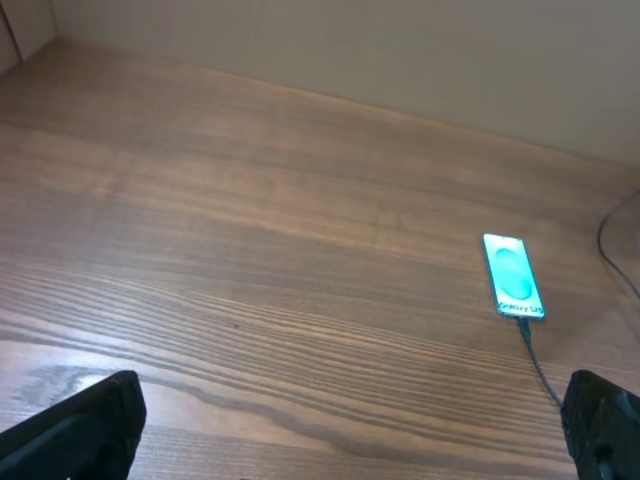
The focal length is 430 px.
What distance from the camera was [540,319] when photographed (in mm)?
568

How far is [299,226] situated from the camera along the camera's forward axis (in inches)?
24.31

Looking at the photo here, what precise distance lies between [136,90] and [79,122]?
0.123 metres

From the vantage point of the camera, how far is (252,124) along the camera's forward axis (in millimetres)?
759

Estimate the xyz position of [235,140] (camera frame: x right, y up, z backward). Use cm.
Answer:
(-13.7, 16.3, -72.3)

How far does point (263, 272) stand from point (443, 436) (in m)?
0.284

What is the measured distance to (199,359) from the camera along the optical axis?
0.472 metres

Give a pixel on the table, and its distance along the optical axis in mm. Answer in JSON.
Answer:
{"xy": [370, 200], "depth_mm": 677}

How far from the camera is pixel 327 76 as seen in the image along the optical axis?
0.833 m

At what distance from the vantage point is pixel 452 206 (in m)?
0.696

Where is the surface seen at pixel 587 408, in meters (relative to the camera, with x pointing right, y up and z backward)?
(0.054, -0.034, -0.082)

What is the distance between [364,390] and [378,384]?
0.055 feet

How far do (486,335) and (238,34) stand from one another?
0.664m

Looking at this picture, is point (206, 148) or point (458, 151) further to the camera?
point (458, 151)

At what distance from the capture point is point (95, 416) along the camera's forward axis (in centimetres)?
8.1

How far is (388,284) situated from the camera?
571 mm

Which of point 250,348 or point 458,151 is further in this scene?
point 458,151
